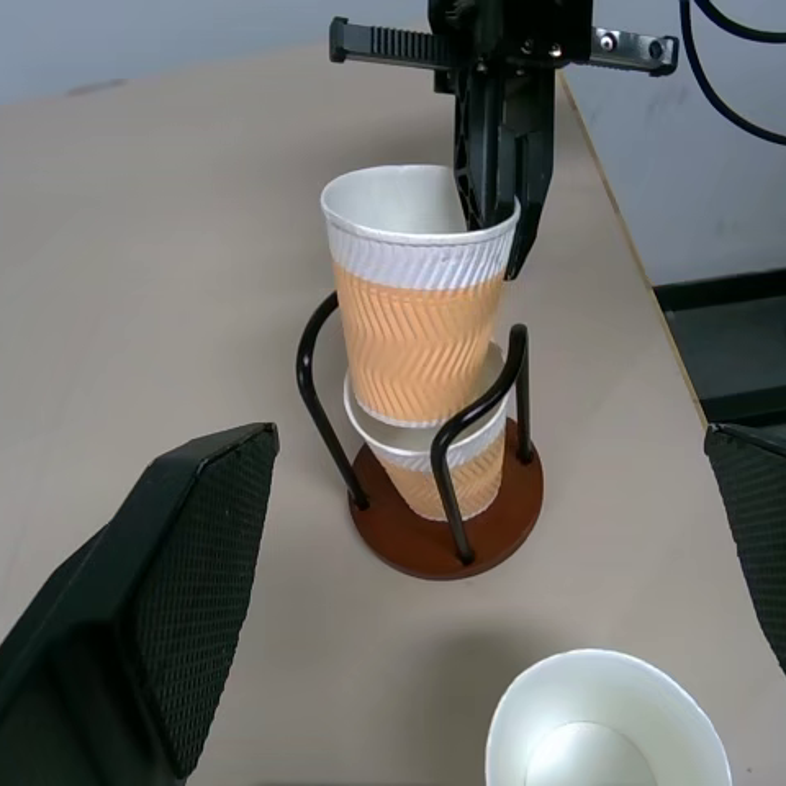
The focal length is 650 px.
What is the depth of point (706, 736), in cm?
19.2
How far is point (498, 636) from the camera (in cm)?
30.3
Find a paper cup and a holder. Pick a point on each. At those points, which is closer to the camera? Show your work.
Paper cup: pixel (416, 277), depth: about 20.7 cm
Holder: pixel (413, 544), depth: about 32.5 cm
Comparison: 20.7 < 32.5
Closer: paper cup
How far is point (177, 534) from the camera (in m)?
0.07
